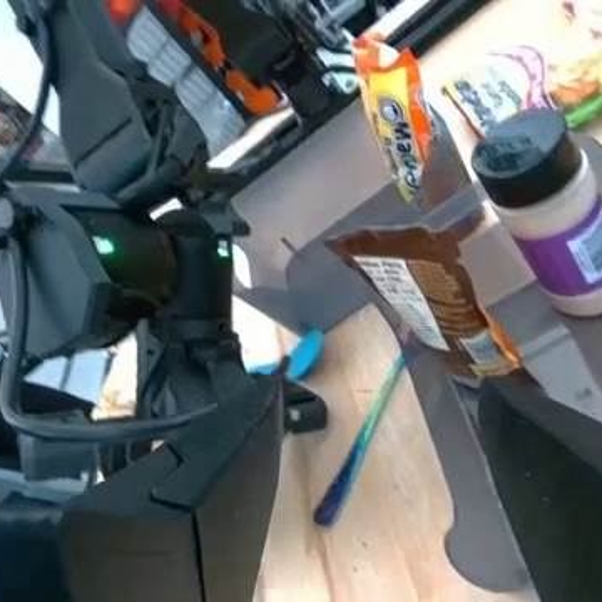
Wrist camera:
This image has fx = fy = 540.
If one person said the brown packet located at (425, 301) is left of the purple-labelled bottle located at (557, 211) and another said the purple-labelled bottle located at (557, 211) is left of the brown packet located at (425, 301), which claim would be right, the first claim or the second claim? the first claim
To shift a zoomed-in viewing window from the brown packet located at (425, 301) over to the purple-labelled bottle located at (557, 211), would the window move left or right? right
